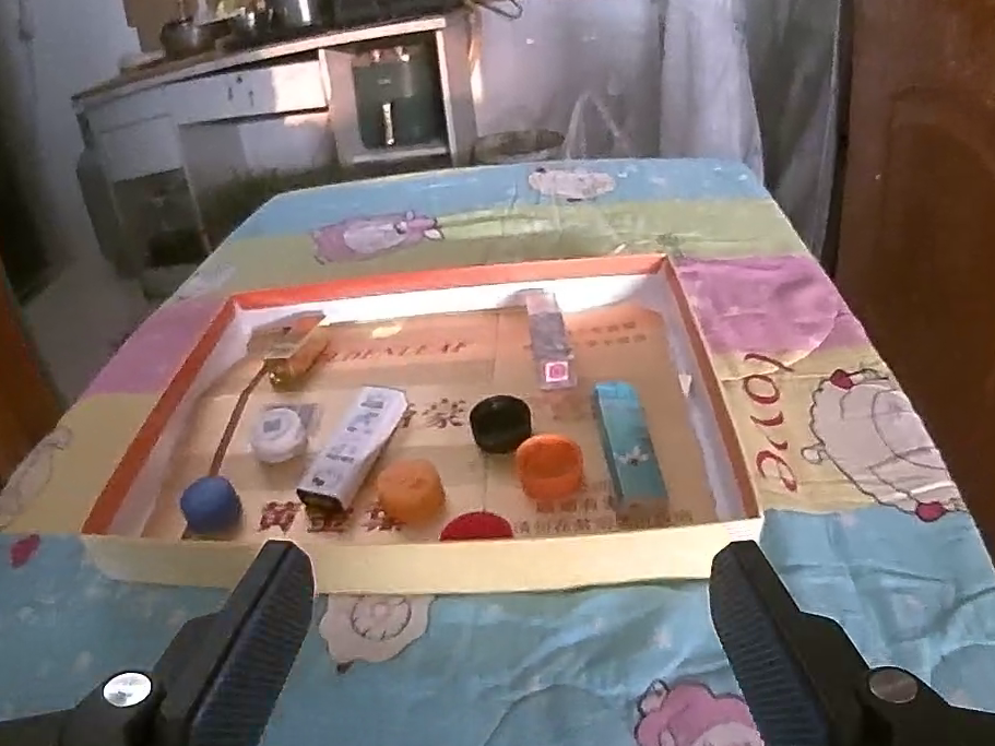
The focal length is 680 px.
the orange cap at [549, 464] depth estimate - 305 millimeters
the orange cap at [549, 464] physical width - 30 millimeters
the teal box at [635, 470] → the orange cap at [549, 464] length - 39 millimeters
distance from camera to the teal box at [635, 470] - 295 millimeters
